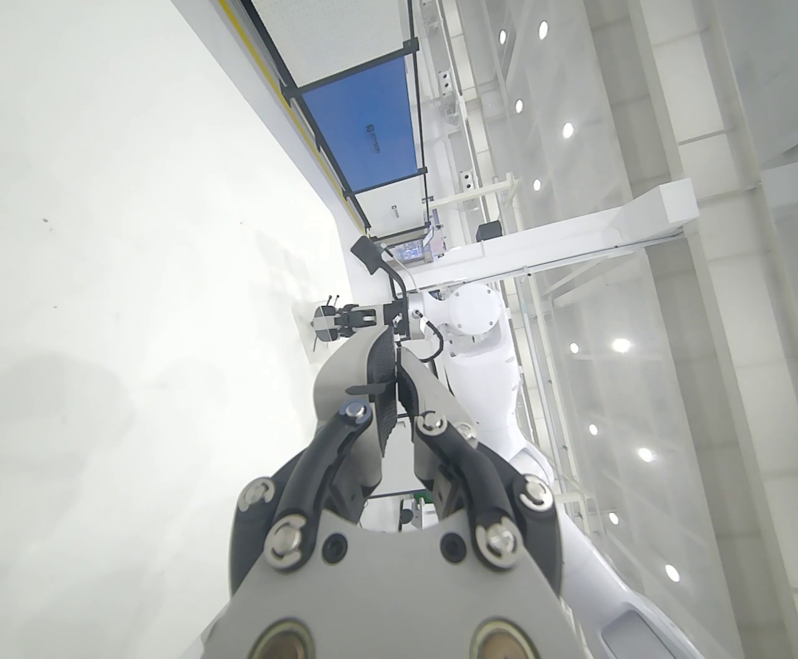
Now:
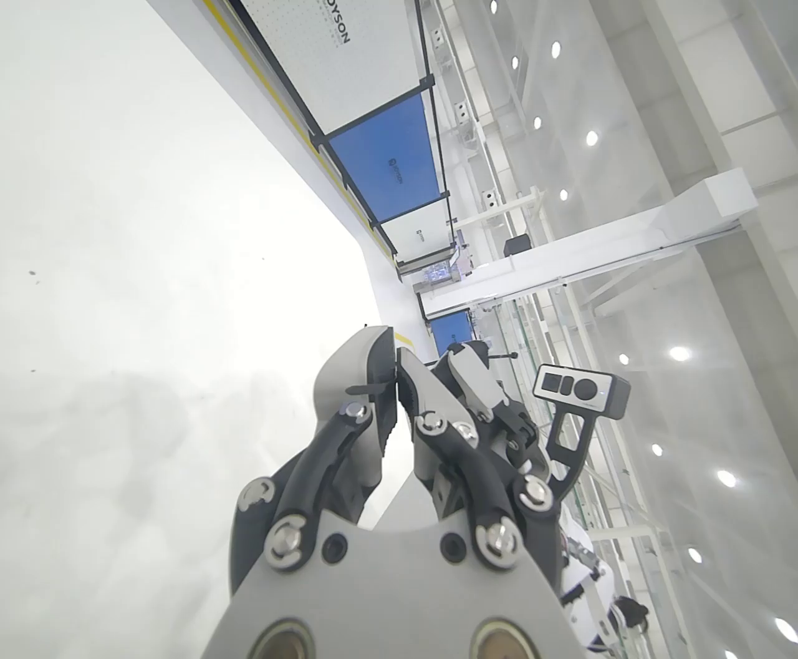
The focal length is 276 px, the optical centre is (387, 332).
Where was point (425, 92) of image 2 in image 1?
[408, 56]
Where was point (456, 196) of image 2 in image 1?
[434, 173]
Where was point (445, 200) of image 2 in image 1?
[422, 176]
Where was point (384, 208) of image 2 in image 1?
[359, 178]
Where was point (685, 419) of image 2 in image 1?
[617, 401]
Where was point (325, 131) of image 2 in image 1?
[298, 83]
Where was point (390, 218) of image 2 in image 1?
[365, 189]
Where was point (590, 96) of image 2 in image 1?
[570, 87]
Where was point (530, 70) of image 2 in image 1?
[517, 49]
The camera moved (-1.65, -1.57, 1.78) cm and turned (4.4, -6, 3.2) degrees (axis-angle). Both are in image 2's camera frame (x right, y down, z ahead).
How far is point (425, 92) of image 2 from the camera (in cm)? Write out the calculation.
In image 1: (408, 56)
Lens distortion: small
Without the rotation = (408, 56) rotated by (-4.4, 6, -3.2) degrees = (421, 92)
Parallax in x = 421 − 425 = -4 px, too small to triangulate
Estimated depth ≈ 147.3 cm
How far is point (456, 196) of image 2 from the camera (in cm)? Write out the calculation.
In image 1: (434, 173)
Lens distortion: small
Without the rotation = (434, 173) rotated by (-4.4, 6, -3.2) degrees = (454, 194)
Parallax in x = 454 − 456 = -2 px, too small to triangulate
Estimated depth ≈ 392.0 cm
